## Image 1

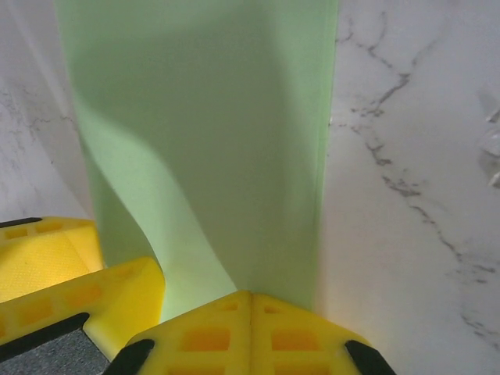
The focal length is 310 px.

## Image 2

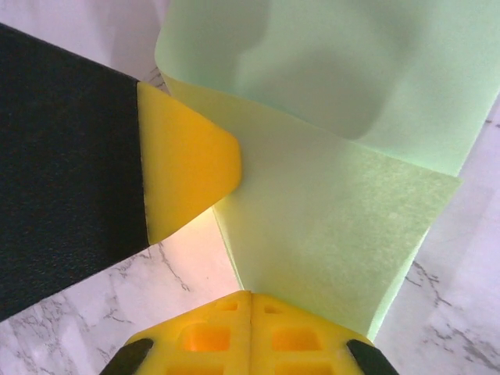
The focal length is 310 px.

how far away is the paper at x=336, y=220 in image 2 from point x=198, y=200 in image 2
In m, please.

approximately 0.036m

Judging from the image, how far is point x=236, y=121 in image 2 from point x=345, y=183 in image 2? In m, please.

approximately 0.038m

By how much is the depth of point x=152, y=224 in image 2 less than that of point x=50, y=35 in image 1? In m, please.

0.073m

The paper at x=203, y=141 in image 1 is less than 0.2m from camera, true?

yes

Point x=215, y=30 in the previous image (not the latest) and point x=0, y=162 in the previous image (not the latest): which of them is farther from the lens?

point x=0, y=162 in the previous image (not the latest)

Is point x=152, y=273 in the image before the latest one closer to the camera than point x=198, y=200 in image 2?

no

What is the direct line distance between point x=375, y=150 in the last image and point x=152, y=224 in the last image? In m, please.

approximately 0.058m

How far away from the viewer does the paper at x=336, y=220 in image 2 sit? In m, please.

approximately 0.081m

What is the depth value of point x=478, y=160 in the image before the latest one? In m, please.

approximately 0.049m

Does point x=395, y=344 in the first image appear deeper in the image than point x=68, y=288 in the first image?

no

